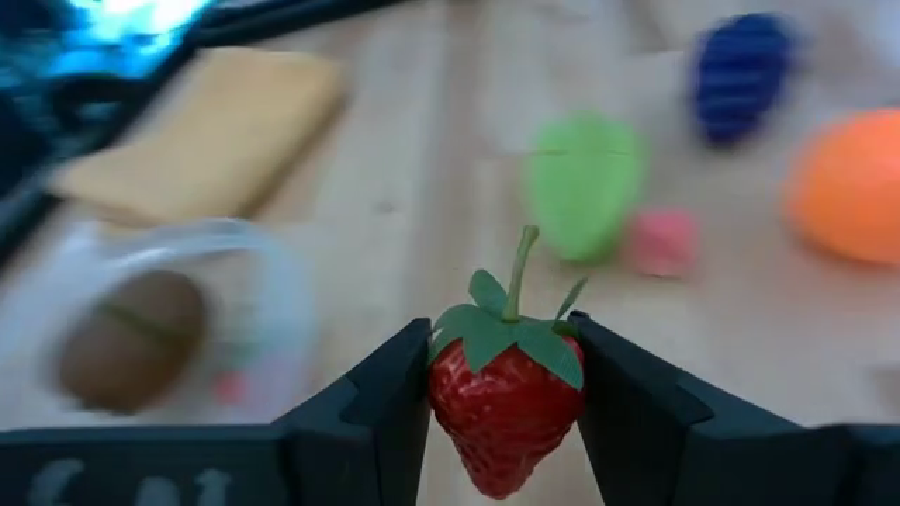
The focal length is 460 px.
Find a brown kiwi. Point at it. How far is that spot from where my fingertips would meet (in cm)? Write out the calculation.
Where the fingertips would meet: at (496, 337), depth ≈ 11.0 cm
Brown kiwi: at (132, 345), depth ≈ 17.9 cm
Forward = object depth − fingertip depth = 17.9 − 11.0 = 6.9 cm
Right of the fingertips ≈ -13.8 cm
Down from the fingertips ≈ 1.6 cm
Distance = √(forward² + right² + down²) = √(6.9² + (-13.8)² + 1.6²) = 15.5 cm
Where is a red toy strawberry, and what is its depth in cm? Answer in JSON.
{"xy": [508, 359], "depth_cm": 8.3}
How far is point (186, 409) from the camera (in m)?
0.205
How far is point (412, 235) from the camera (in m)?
0.245
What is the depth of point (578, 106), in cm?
28.4
